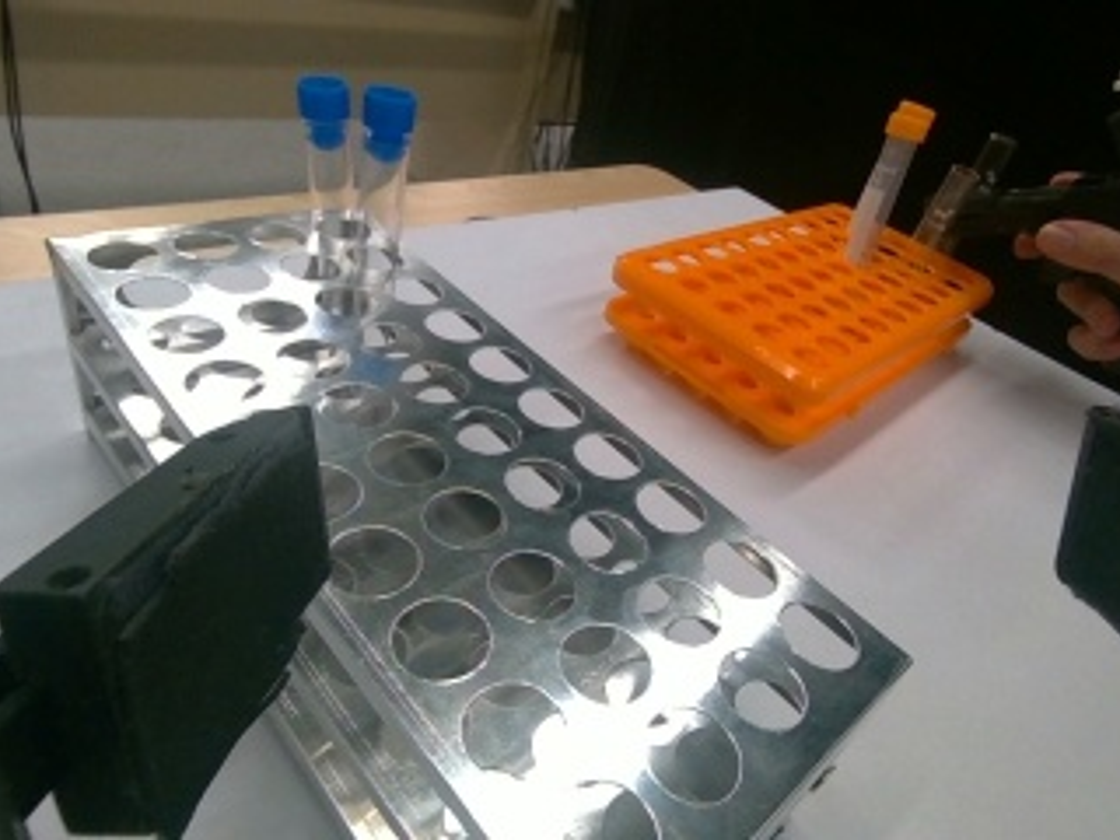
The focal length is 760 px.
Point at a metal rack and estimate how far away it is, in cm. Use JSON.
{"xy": [467, 526], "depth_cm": 17.1}
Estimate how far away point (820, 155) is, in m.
1.283
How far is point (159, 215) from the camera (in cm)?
43.2
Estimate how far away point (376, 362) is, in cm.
21.0
